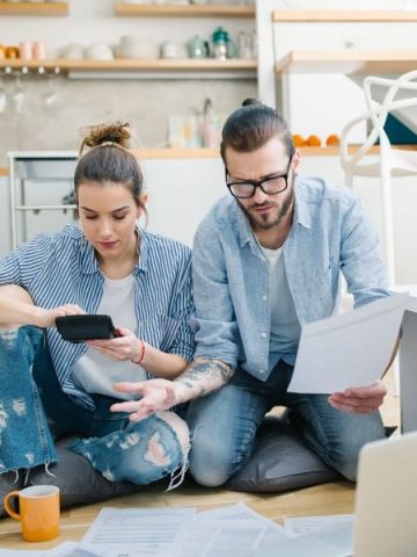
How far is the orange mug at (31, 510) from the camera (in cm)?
153.4
